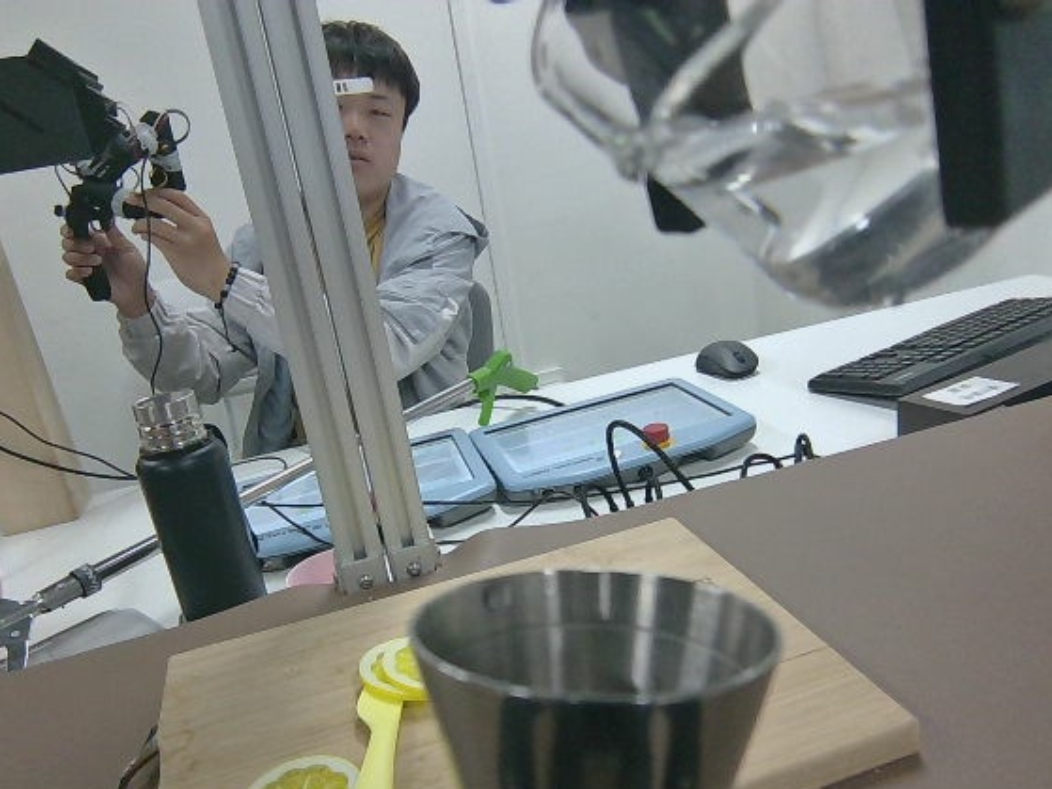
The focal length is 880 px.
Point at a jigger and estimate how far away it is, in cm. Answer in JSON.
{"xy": [571, 742], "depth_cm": 11.2}
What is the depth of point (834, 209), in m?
0.156
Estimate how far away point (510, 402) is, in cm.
124.3
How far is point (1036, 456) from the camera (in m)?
0.620
